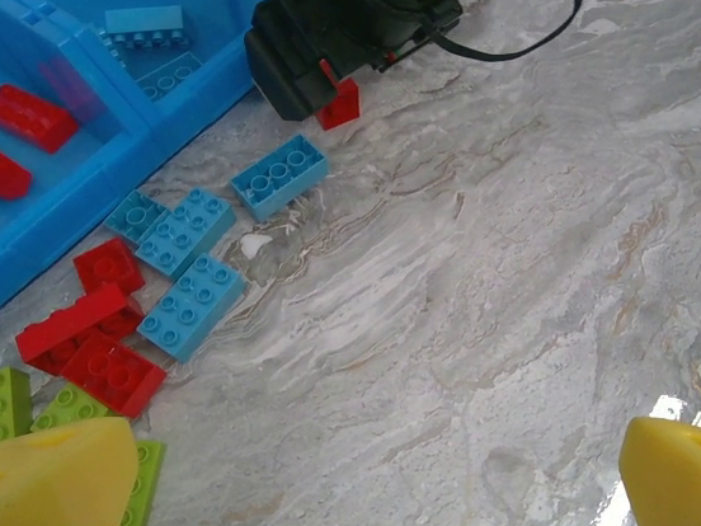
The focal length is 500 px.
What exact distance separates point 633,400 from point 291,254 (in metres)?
0.23

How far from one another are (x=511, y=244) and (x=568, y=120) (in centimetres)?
12.8

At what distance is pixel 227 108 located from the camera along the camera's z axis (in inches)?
14.96

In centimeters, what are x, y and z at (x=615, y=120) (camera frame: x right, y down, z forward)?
(21.2, -11.4, 38.6)

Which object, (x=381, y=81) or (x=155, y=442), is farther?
(x=381, y=81)

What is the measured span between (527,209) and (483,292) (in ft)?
0.25

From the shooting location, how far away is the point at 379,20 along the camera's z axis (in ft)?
0.86

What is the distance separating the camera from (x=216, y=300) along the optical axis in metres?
0.31

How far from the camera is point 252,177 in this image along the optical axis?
36.0 centimetres

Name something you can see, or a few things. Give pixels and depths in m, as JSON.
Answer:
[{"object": "red bricks", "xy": [90, 341], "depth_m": 0.302}]

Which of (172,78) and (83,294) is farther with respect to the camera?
(172,78)

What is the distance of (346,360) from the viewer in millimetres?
312

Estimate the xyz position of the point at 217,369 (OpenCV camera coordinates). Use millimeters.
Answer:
(-82, 66, 314)

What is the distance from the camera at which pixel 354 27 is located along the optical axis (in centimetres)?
27.5

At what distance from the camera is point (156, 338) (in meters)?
0.30

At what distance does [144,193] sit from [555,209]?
303 mm

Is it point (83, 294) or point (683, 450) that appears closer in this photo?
point (683, 450)

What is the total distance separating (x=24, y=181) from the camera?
373 mm
